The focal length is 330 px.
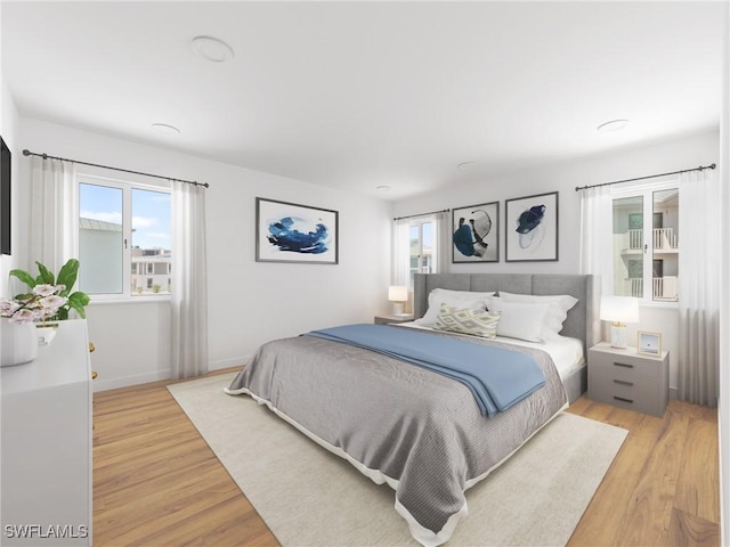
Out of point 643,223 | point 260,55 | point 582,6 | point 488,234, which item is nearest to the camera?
point 582,6

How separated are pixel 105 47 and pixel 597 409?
4.44 meters

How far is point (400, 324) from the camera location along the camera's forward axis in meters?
4.30

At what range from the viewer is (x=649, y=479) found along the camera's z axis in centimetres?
195

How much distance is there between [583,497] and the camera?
178cm

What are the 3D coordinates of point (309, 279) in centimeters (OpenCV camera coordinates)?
(-80, 9, 482)

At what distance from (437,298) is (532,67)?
2765 mm

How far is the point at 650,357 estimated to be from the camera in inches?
114

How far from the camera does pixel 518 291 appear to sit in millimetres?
3977

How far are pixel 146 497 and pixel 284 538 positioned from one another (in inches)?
33.6

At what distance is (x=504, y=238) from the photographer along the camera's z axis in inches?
171

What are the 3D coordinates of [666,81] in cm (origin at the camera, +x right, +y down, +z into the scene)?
(196, -125, 218)

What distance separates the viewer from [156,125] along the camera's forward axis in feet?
9.68

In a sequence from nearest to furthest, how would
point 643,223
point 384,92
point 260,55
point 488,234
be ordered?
point 260,55, point 384,92, point 643,223, point 488,234

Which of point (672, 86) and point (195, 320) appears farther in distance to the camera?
point (195, 320)

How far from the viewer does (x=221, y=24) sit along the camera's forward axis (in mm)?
1742

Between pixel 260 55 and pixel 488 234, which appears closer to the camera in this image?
pixel 260 55

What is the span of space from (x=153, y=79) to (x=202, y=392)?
8.73 feet

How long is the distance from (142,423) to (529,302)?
12.4 ft

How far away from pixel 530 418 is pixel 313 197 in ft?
12.4

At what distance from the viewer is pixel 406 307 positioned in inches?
218

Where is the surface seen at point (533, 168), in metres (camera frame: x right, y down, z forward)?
(2.03, -1.27, 4.04)
